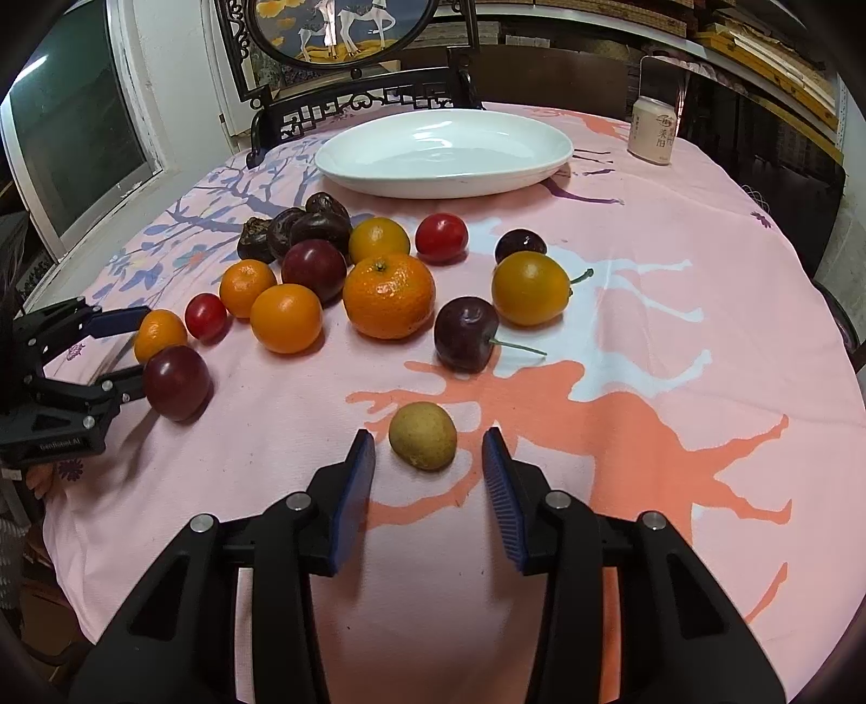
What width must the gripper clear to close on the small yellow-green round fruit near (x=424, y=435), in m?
0.025m

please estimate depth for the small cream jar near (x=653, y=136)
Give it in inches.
11.3in

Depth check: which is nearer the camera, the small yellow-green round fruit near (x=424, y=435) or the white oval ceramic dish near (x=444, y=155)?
The small yellow-green round fruit

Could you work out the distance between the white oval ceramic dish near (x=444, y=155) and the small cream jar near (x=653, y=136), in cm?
28.1cm

